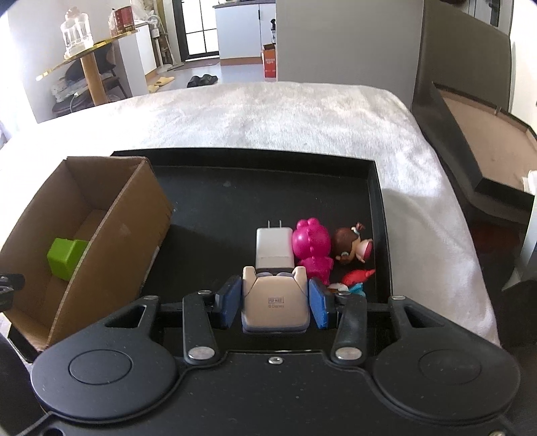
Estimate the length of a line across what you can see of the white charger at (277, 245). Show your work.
Actual span ≈ 3.2 cm
Edges: (256, 245), (291, 245)
Span in pixels = 291 − 256 = 35 px
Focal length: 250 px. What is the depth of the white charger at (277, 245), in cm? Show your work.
Distance = focal length × actual span ÷ span in pixels = 250 × 3.2 ÷ 35 = 22.9 cm
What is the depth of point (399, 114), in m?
0.436
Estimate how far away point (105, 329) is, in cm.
5.8
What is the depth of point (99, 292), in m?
0.153
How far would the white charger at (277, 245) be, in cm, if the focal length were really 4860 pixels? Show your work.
Distance = focal length × actual span ÷ span in pixels = 4860 × 3.2 ÷ 35 = 444.3 cm
